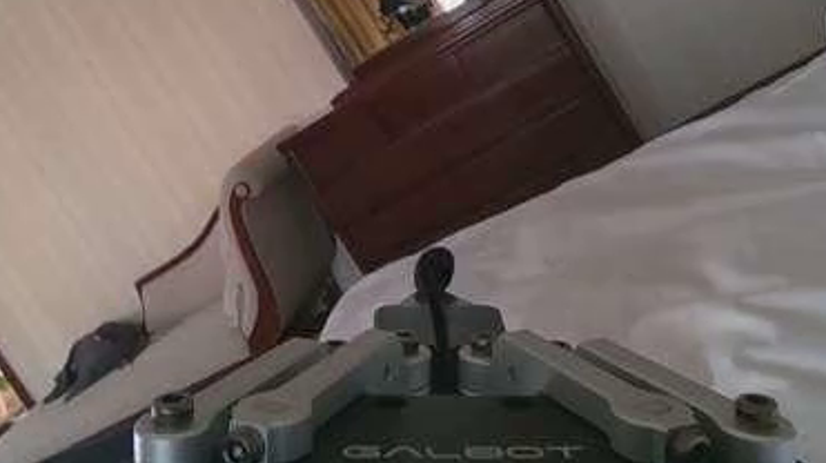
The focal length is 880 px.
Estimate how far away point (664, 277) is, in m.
1.020
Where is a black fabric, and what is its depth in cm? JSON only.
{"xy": [116, 341], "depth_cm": 385.9}
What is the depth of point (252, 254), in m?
3.128
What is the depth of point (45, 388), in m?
4.374
